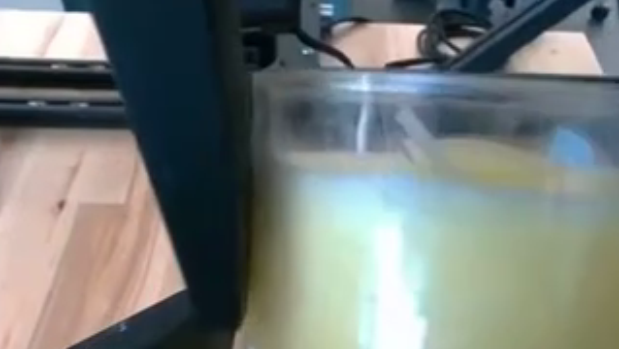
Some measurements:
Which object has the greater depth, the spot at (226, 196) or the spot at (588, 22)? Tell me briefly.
The spot at (588, 22), it's more distant.
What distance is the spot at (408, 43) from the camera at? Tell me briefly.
Close to 668 mm.
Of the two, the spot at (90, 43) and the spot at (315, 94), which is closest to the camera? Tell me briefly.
the spot at (315, 94)
